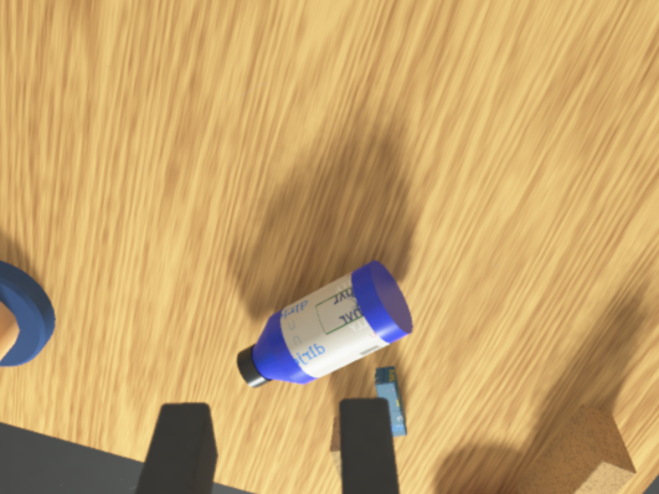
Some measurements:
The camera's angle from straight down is 28 degrees.
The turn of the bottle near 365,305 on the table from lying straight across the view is 34 degrees.
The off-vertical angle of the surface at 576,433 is 0 degrees.
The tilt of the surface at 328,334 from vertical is 68 degrees.
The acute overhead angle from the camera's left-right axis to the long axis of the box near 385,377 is 77 degrees.
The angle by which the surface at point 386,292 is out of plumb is 0 degrees.
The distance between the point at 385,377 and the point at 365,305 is 97 millimeters.
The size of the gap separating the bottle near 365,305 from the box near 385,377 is 37 millimeters.
